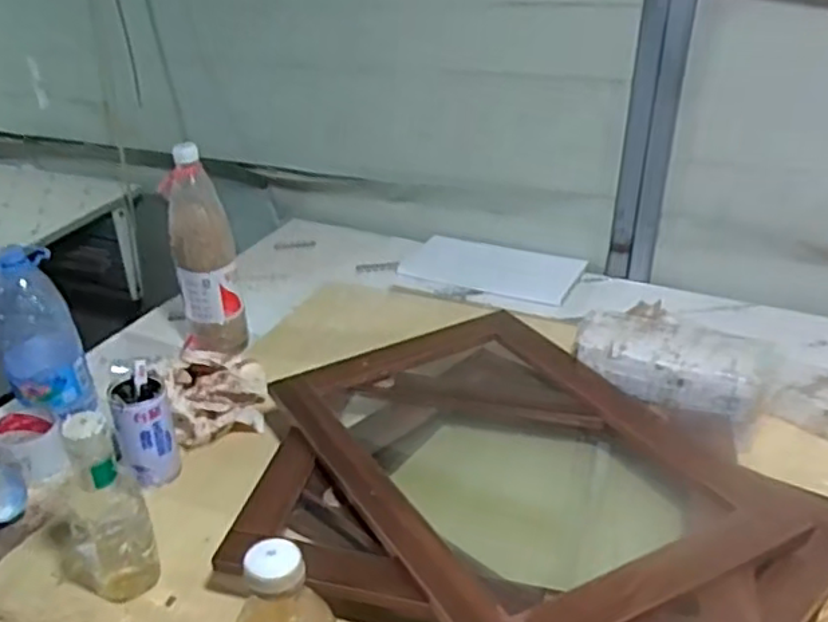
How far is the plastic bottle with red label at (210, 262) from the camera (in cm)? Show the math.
Edge pixels: (186, 141), (220, 353)
Actual size ≈ 29.6 cm
Size in pixels = √((220 − 186)² + (353 − 141)²) = 215 px
Focal length ≈ 780 px
Depth = focal length × actual size / size in pixels = 780 × 29.6 / 215 = 107.4 cm
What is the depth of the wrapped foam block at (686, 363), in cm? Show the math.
Edge pixels: (580, 324), (767, 396)
Actual size ≈ 23.6 cm
Size in pixels = √((767 − 580)² + (396 − 324)²) = 200 px
Depth = focal length × actual size / size in pixels = 780 × 23.6 / 200 = 92.0 cm
